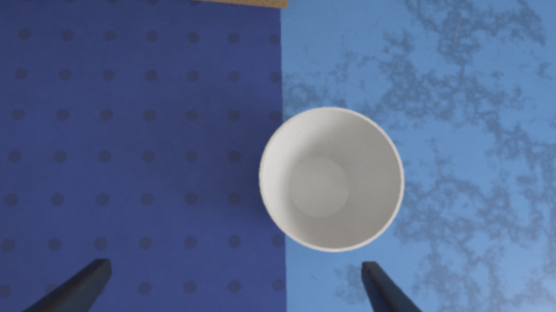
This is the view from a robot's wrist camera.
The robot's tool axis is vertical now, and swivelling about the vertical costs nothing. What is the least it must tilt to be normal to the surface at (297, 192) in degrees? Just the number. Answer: 0
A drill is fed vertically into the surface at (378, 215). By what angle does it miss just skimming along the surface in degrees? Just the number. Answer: 23
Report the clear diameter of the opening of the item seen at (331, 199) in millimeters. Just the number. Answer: 80
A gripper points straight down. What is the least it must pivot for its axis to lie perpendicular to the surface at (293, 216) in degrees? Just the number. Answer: 59
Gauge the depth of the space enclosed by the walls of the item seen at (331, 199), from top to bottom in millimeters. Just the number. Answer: 40
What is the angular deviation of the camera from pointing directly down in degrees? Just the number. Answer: 13
